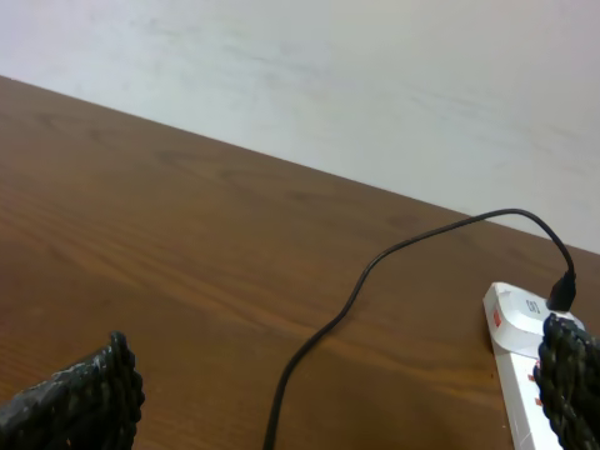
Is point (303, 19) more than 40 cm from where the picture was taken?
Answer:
yes
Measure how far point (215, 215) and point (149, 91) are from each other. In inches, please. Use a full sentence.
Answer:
As the crow flies, point (215, 215) to point (149, 91) is 12.1 in.
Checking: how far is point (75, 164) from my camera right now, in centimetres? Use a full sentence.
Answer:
Measured from the camera, point (75, 164) is 51.3 cm away.
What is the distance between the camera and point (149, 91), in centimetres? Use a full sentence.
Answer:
In this image, the depth of point (149, 91) is roughly 65.6 cm.
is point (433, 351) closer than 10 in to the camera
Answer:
no
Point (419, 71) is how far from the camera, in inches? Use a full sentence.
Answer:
The depth of point (419, 71) is 20.9 in.
